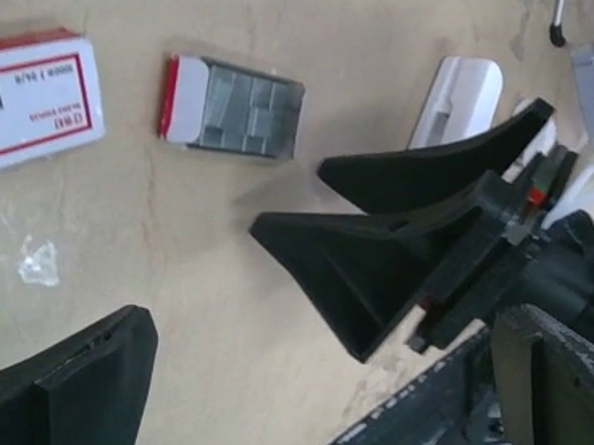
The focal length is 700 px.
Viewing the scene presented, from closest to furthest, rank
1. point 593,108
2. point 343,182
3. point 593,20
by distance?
point 593,108
point 343,182
point 593,20

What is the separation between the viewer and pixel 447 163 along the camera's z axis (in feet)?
1.074

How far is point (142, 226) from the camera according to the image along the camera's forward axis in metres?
0.300

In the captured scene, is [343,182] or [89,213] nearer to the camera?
[89,213]

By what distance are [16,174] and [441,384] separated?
1.318ft

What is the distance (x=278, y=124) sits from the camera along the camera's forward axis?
334mm

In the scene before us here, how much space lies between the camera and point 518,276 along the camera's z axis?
26.8 cm

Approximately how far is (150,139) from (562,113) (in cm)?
48.8

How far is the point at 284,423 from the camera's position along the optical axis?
0.413 m

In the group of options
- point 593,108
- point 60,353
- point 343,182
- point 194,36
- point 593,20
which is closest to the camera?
point 60,353

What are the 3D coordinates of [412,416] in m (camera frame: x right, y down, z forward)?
(0.090, 0.150, 0.532)

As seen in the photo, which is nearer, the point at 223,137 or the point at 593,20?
the point at 223,137

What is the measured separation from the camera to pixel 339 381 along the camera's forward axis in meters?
0.449

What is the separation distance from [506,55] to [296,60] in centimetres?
24.7

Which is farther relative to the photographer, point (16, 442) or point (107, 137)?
point (107, 137)

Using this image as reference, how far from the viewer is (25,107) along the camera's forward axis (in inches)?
9.15

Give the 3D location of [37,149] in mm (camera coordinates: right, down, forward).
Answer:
(-85, -25, 240)

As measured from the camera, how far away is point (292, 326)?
39.7 cm

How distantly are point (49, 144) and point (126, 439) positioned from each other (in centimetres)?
13.7

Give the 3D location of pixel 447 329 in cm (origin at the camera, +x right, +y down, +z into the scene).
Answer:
(6.3, 4.5, 28.5)

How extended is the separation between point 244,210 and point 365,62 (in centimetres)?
11.7

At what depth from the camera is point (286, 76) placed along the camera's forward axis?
1.137 ft

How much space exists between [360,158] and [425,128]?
4.55 inches
